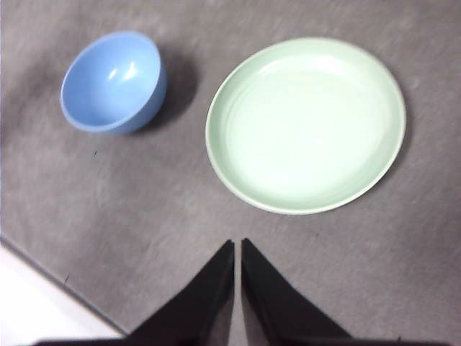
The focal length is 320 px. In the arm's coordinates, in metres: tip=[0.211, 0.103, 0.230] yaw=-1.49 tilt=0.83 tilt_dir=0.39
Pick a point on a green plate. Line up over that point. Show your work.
Green plate: at (305, 125)
Where the gripper would land: (306, 289)
Gap right in the image ≈ 0.015 m
Gap up in the image ≈ 0.167 m
Image right, in the arm's axes = (cos(yaw), sin(yaw)) = (cos(-1.49), sin(-1.49)) = (0.081, -0.997)
Image up, in the arm's axes = (-sin(yaw), cos(yaw)) = (0.997, 0.081)
Move = gap right × image right + gap up × image up = 0.015 × (0.081, -0.997) + 0.167 × (0.997, 0.081) = (0.168, -0.001) m
Target = tip + move = (0.211, 0.103) + (0.168, -0.001) = (0.379, 0.102) m
Length of the move = √(0.168² + (-0.001)²) = 0.168 m
Already lined up (within 0.02 m)? 0.168 ≥ 0.02, so no
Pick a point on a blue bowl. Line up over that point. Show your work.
Blue bowl: at (113, 82)
Where the gripper would land: (306, 289)
Gap right in the image ≈ -0.227 m
Gap up in the image ≈ 0.258 m
Image right, in the arm's axes = (cos(yaw), sin(yaw)) = (cos(-1.49), sin(-1.49)) = (0.081, -0.997)
Image up, in the arm's axes = (-sin(yaw), cos(yaw)) = (0.997, 0.081)
Move = gap right × image right + gap up × image up = -0.227 × (0.081, -0.997) + 0.258 × (0.997, 0.081) = (0.239, 0.247) m
Target = tip + move = (0.211, 0.103) + (0.239, 0.247) = (0.450, 0.350) m
Length of the move = √(0.239² + 0.247²) = 0.344 m
Already lined up (within 0.02 m)? 0.344 ≥ 0.02, so no
